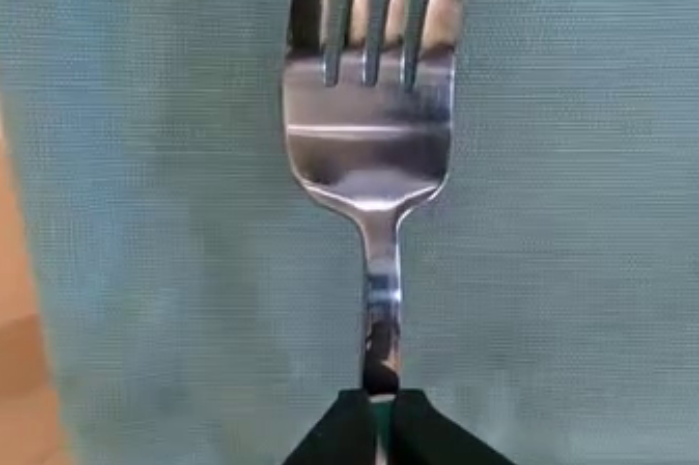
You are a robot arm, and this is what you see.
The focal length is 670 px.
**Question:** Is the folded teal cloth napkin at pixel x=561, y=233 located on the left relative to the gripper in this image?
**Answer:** no

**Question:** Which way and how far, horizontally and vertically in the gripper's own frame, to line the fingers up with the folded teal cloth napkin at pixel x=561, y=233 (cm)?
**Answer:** 3.9 centimeters to the right / 2.5 centimeters up

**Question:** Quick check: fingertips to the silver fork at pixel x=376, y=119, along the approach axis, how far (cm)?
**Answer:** about 0.7 centimeters

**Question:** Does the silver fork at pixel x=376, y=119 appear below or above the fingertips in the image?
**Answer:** above

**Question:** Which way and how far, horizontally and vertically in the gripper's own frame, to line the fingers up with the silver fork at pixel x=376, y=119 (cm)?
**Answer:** 0.2 centimeters to the right / 4.7 centimeters up

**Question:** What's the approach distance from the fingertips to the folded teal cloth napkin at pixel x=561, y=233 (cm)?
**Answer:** about 2.3 centimeters

